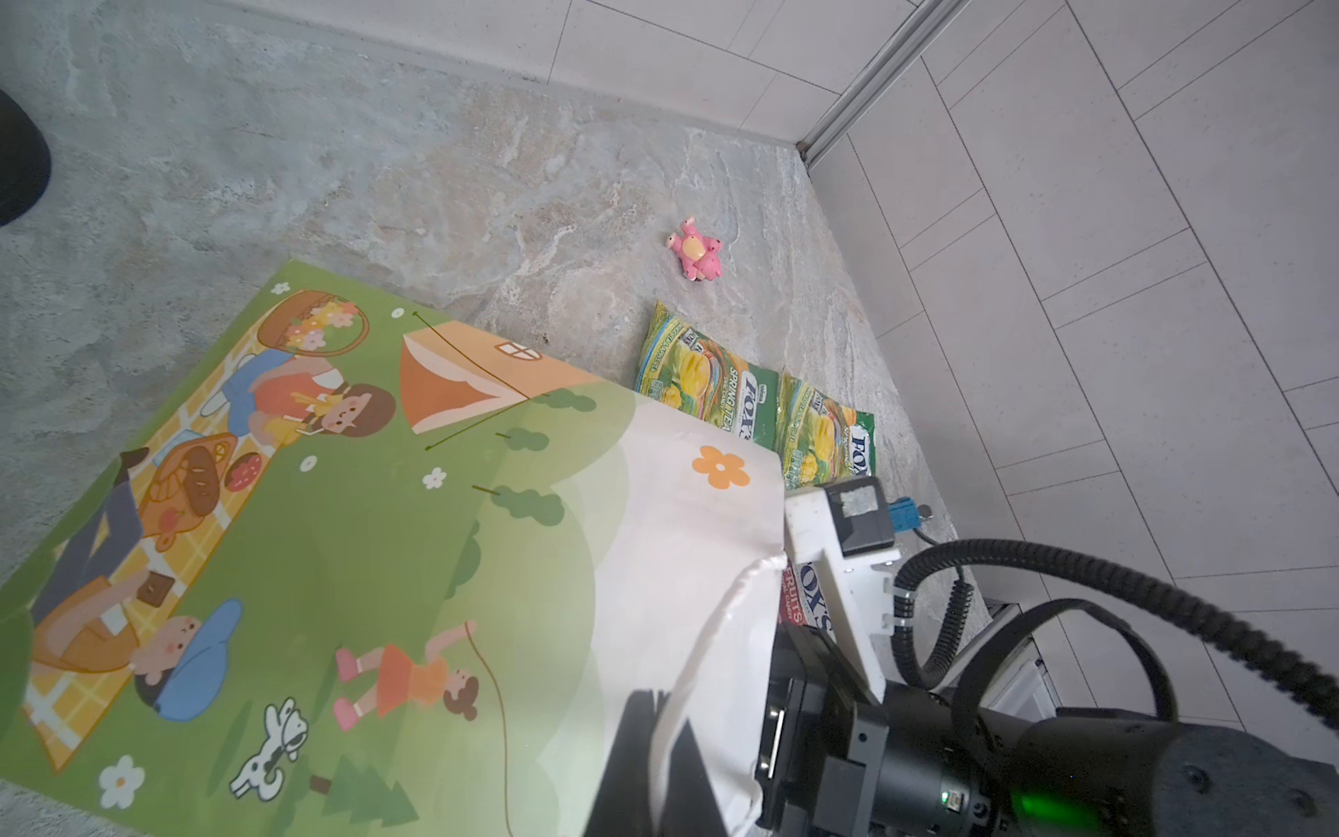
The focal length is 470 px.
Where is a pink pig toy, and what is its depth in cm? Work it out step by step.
Pixel: (694, 248)
Edge pixels: (683, 238), (720, 275)
Size in the image = √((720 - 683)² + (275 - 238)²) = 52 px
Physical size ≈ 5.4 cm
Depth = focal length · physical size / size in the image = 470 · 5.4 / 52 = 48.8 cm
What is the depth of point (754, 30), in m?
0.561
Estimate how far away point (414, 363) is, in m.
0.202
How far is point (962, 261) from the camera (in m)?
0.638
